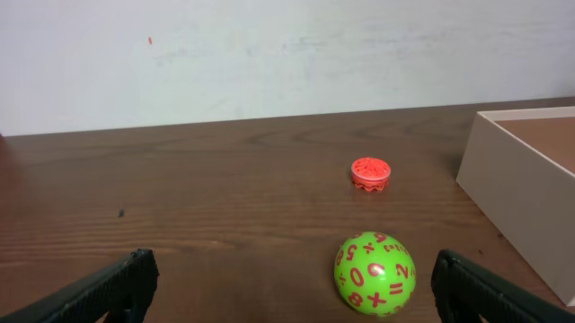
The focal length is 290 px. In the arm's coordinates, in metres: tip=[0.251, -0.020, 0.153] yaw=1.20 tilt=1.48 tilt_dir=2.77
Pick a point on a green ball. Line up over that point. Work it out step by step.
Green ball: at (374, 261)
Spot straight below the gripper: below the picture
Error right in the picture ≈ 0.060 m
Error up in the picture ≈ 0.082 m
Picture right, in the arm's axes = (cos(yaw), sin(yaw)) = (cos(1.20), sin(1.20)) = (0.362, 0.932)
Picture up, in the arm's axes = (-sin(yaw), cos(yaw)) = (-0.932, 0.362)
Move = error right × picture right + error up × picture up = 0.060 × (0.362, 0.932) + 0.082 × (-0.932, 0.362) = (-0.055, 0.086) m
New position = tip + move = (0.251, -0.020) + (-0.055, 0.086) = (0.196, 0.066) m
Distance to move = √((-0.055)² + 0.086²) = 0.102 m
Lined up to begin with (within 0.02 m)? 0.102 ≥ 0.02, so no
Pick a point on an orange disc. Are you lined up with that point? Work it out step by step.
Orange disc: at (370, 169)
Spot straight below the gripper: below the picture
Error right in the picture ≈ 0.104 m
Error up in the picture ≈ 0.266 m
Picture right, in the arm's axes = (cos(yaw), sin(yaw)) = (cos(1.20), sin(1.20)) = (0.362, 0.932)
Picture up, in the arm's axes = (-sin(yaw), cos(yaw)) = (-0.932, 0.362)
Move = error right × picture right + error up × picture up = 0.104 × (0.362, 0.932) + 0.266 × (-0.932, 0.362) = (-0.210, 0.193) m
New position = tip + move = (0.251, -0.020) + (-0.210, 0.193) = (0.041, 0.173) m
Distance to move = √((-0.210)² + 0.193²) = 0.285 m
Lined up (within 0.02 m)? 0.285 ≥ 0.02, so no
